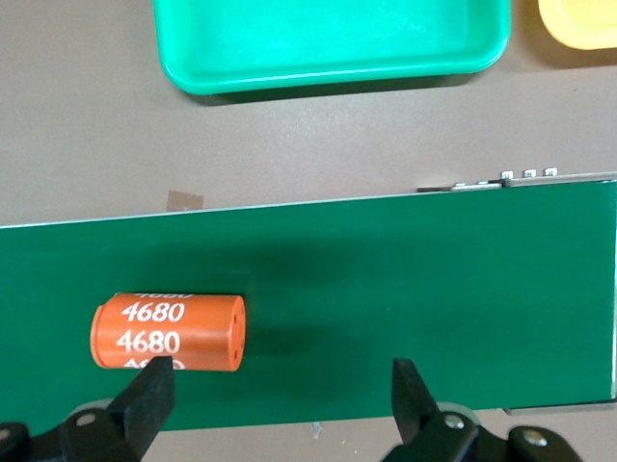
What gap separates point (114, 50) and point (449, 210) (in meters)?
0.280

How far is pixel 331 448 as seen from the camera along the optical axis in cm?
33.1

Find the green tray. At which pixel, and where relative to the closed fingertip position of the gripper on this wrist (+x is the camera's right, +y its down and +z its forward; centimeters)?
(328, 58), offset (2.4, -19.5, 12.5)

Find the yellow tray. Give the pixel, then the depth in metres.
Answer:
[583, 23], 0.284 metres

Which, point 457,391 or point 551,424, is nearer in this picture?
point 457,391

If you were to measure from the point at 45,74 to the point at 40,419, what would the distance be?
0.257m

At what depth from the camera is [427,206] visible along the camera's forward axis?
0.763ft

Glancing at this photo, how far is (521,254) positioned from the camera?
23.7 cm

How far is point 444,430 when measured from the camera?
10.1cm

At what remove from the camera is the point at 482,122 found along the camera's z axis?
294 millimetres

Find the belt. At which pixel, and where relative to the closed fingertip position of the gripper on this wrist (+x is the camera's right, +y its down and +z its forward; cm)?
[386,290], offset (5.9, -2.3, 7.6)

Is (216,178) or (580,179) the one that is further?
(216,178)

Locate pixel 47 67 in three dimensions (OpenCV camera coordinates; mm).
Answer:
(-208, -131, 292)

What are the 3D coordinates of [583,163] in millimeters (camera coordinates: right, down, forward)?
(219, -56, 297)

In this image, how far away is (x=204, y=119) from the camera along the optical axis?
297 millimetres

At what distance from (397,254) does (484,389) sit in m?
0.111

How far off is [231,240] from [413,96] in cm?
18.1

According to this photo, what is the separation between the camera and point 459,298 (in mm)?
241

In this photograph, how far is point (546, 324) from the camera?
243 millimetres

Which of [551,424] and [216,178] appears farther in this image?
[551,424]
